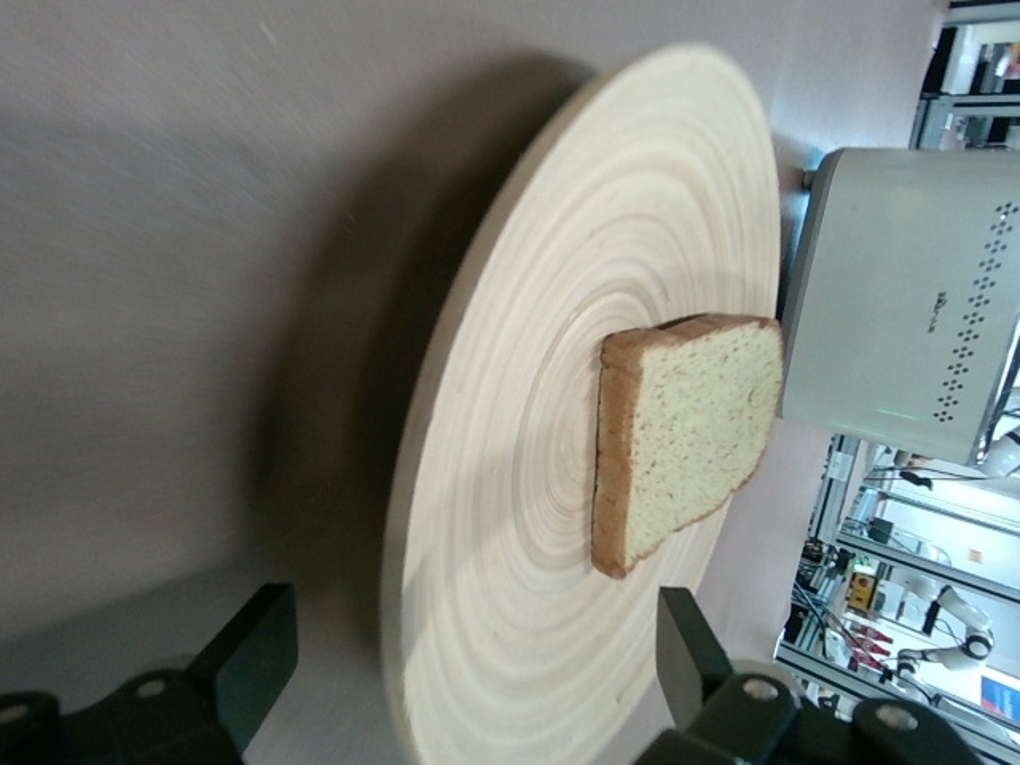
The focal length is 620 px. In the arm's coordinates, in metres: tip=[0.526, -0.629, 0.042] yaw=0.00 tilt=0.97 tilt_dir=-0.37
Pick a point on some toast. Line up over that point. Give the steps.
Toast: pixel (694, 431)
Where the gripper would land: (428, 597)
Gap right in the image ≈ 0.159 m
Gap up in the image ≈ -0.008 m, after correcting for the viewing angle (in raw pixels, the point is above the landing spot)
Image right, in the arm's axes = (cos(yaw), sin(yaw)) = (cos(0.00), sin(0.00)) = (1.000, 0.000)
Image up, in the arm's axes = (-sin(yaw), cos(yaw)) = (0.000, 1.000)
Move = gap right × image right + gap up × image up = 0.159 × (1.000, 0.000) + (-0.008) × (0.000, 1.000) = (0.159, -0.008) m
New position = tip + move = (0.526, -0.629) + (0.159, -0.008) = (0.685, -0.637) m
Length of the move = √(0.159² + (-0.008)²) = 0.159 m
Lined up to begin with (within 0.02 m)? 0.159 ≥ 0.02, so no
